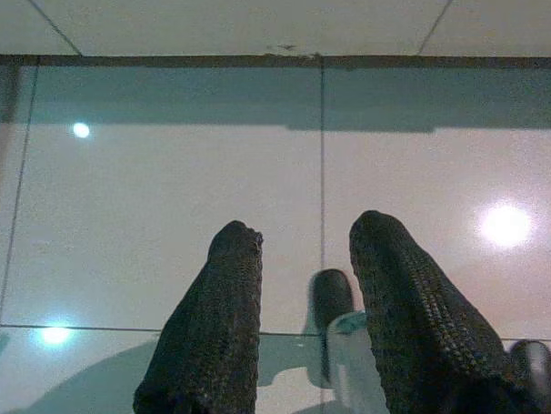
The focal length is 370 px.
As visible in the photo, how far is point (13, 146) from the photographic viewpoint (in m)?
0.714

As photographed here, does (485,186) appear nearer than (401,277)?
No

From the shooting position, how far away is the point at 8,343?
0.651 metres

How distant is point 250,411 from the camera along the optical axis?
6.6 cm

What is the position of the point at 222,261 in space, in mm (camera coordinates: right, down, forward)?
(-12, 12, 80)

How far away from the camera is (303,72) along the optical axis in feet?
2.303

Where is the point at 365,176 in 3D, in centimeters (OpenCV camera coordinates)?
(16.2, -5.5, 66.1)

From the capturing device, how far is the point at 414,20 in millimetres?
541

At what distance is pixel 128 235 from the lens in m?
0.670

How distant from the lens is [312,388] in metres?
0.598

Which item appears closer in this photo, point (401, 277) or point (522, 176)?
point (401, 277)

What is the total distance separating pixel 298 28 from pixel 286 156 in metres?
0.214

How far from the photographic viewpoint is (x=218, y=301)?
68 millimetres

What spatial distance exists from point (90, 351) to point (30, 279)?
6.98 inches

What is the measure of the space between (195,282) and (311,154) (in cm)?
61.5

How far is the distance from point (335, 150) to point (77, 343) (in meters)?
0.574

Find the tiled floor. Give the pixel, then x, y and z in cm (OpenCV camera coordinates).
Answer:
[169,175], at (-19.8, -5.9, 68.7)

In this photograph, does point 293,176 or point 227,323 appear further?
point 293,176
